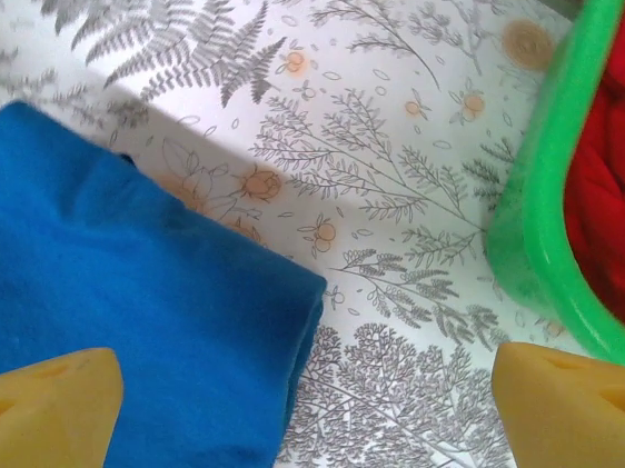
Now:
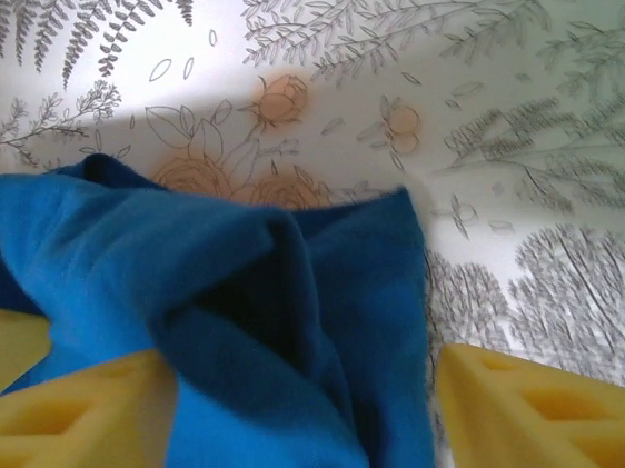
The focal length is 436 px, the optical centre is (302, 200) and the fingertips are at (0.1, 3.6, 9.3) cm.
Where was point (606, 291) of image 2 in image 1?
[389, 367]
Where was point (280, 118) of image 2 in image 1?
[257, 194]
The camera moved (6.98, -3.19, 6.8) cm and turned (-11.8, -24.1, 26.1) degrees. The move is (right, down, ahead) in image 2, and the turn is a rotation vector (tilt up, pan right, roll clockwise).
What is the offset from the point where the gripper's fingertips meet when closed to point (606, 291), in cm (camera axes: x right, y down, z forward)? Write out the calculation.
In image 1: (389, 367)
Lens distortion: small
Corrected for the turn = (389, 367) rotated by (11.8, 24.1, -26.1) degrees = (656, 188)
Disparity in y = 188 - 291 = -103 px
Pixels from centre = 188 - 200 = -12 px
Depth = (focal length * move down - pixels from centre * move ahead) / disparity = (436 * (-3.19) - (-12) * 6.8) / (-103) = (-1390.84 - (-81.6)) / (-103) = -1309.24 / (-103) = 12.7 cm
Right of the camera ≈ 9.0 cm
Down from the camera ≈ 2.7 cm
From the fingertips = (right, down, depth) - fingertips = (9.0, 2.7, 12.7) - (0.1, 3.6, 9.3) = (8.9, -0.9, 3.4) cm
Between the fingers? no
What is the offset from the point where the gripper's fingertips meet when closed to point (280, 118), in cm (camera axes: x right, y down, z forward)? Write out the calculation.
In image 1: (257, 194)
Lens distortion: small
Corrected for the turn = (257, 194) rotated by (11.8, 24.1, -26.1) degrees = (421, 81)
Disparity in x = 421 - 280 = 141 px
Pixels from centre = 421 - 302 = 119 px
Depth = (focal length * move right - pixels from centre * move ahead) / disparity = (436 * 6.98 - 119 * 6.8) / 141 = (3043.28 - 809.2) / 141 = 2234.08 / 141 = 15.8 cm
Right of the camera = (x - centre x) * depth / focal length = (280 - 302) * 15.8 / 436 = -0.8 cm
Down from the camera = (y - centre y) * depth / focal length = (118 - 200) * 15.8 / 436 = -3.0 cm
From the fingertips = (right, down, depth) - fingertips = (-0.8, -3.0, 15.8) - (0.1, 3.6, 9.3) = (-0.9, -6.6, 6.5) cm
Between the fingers? no
